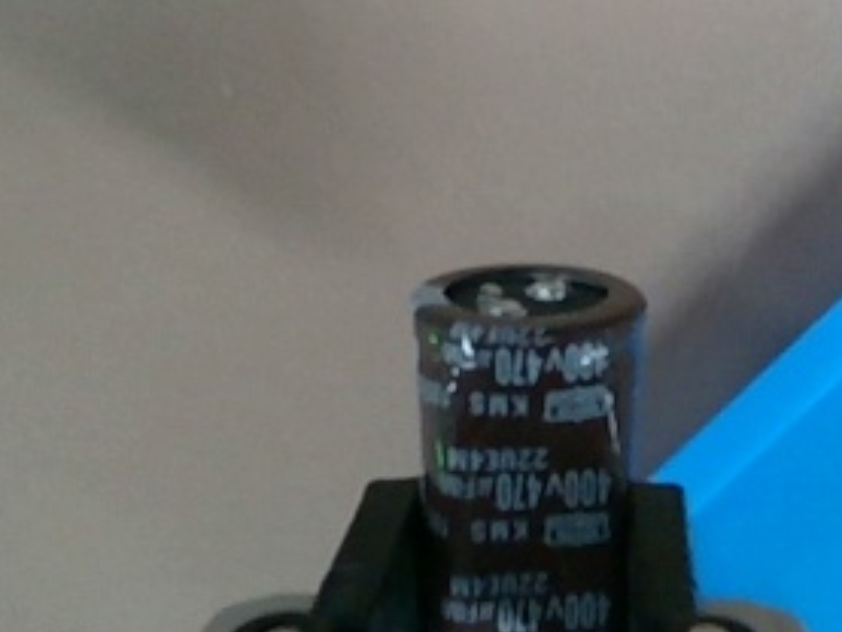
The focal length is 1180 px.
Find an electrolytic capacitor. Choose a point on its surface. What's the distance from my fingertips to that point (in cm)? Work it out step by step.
Where the fingertips would meet: at (522, 592), depth ≈ 16.4 cm
Electrolytic capacitor: at (521, 515), depth ≈ 14.0 cm
Ahead = object depth - fingertip depth = 14.0 - 16.4 = -2.4 cm
Right of the fingertips ≈ 0.1 cm
Down from the fingertips ≈ -1.8 cm
Distance = √(ahead² + right² + down²) = √((-2.4)² + 0.1² + (-1.8)²) = 3.0 cm
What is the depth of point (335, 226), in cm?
27.3
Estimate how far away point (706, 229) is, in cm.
27.6
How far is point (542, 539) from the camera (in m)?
0.14
